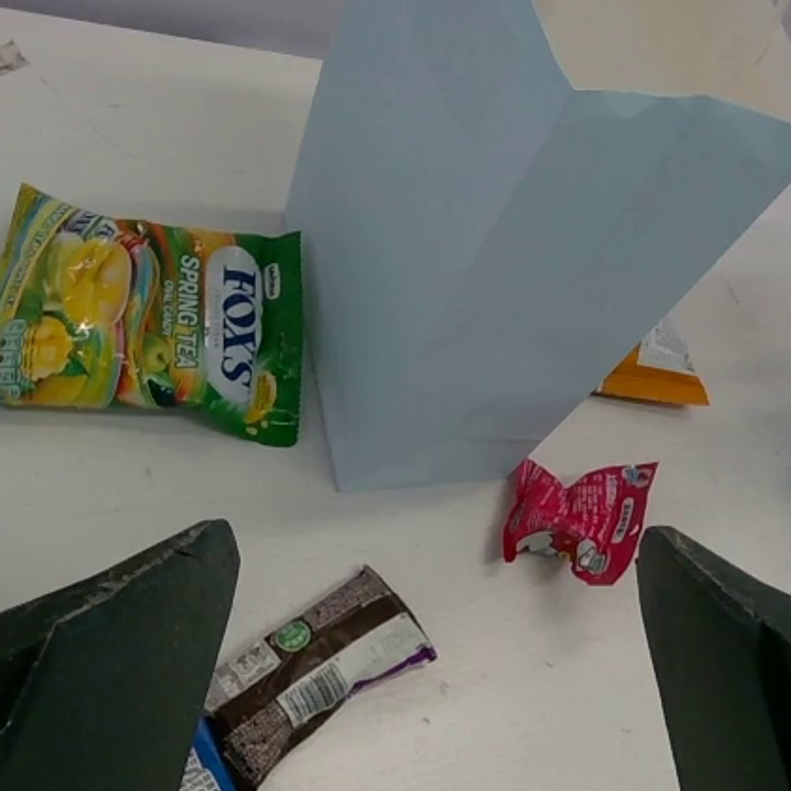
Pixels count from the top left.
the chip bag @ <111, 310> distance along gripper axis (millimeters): 209
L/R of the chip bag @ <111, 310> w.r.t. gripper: left
